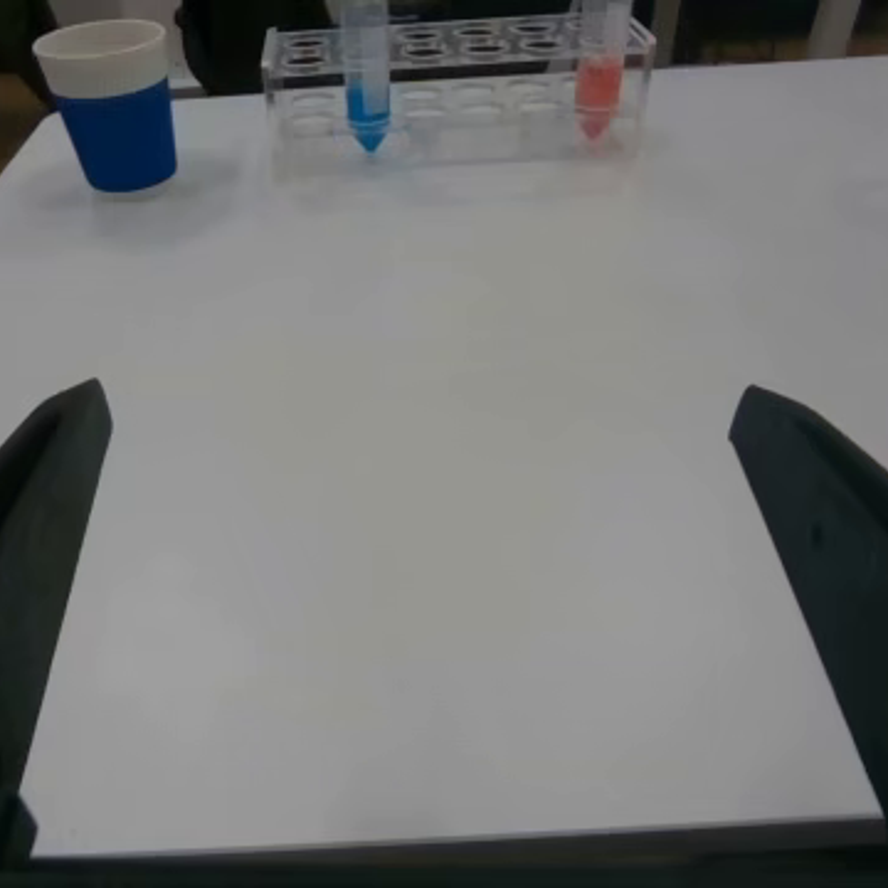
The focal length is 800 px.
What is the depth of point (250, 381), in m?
0.362
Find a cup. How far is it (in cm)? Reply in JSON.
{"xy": [102, 57], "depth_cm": 44.0}
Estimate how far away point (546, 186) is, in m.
0.492
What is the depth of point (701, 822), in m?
0.210
